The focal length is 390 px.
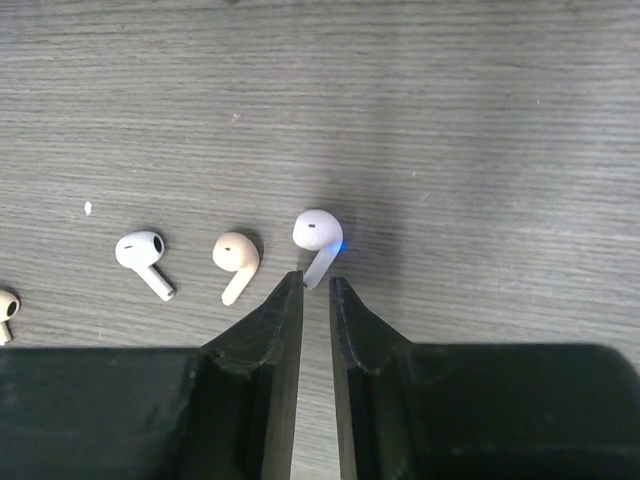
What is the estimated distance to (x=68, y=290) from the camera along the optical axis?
0.183 m

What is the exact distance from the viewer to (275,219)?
0.499ft

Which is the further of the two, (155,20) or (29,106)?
(29,106)

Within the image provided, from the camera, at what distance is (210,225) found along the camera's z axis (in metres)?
0.159

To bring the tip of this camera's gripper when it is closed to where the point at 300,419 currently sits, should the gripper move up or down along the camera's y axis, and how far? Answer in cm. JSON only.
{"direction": "down", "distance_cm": 6.1}

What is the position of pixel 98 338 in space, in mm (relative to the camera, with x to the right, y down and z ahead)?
(-107, 47, 186)

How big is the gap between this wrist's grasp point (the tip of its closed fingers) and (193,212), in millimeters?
58

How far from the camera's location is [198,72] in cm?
14.6

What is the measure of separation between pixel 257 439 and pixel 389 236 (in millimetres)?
95

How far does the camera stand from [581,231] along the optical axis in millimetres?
129

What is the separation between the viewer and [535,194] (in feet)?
0.426

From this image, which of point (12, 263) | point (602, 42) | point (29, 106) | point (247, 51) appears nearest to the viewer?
point (602, 42)

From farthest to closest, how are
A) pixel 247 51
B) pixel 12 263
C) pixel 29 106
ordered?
pixel 12 263, pixel 29 106, pixel 247 51

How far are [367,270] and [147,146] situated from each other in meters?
0.101

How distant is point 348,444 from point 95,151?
0.156 metres

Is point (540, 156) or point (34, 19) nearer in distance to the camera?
point (540, 156)

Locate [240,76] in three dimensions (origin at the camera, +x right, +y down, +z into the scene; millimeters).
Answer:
(-30, -60, 143)

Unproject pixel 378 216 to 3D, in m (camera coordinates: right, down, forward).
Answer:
(0.021, -0.008, 0.143)

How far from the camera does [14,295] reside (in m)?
0.191

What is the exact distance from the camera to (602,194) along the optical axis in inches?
4.94

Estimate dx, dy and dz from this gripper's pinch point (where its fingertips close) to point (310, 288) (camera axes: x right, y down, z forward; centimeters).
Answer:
(-0.2, 0.1, 0.4)

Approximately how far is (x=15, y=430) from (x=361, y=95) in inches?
5.08

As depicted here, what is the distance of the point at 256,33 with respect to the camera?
0.138m

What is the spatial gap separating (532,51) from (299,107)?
7.7 cm

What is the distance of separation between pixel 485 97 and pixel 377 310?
3.31 inches

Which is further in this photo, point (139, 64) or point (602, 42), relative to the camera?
point (139, 64)

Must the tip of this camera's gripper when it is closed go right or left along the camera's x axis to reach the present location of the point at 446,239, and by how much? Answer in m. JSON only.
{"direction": "right", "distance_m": 0.047}
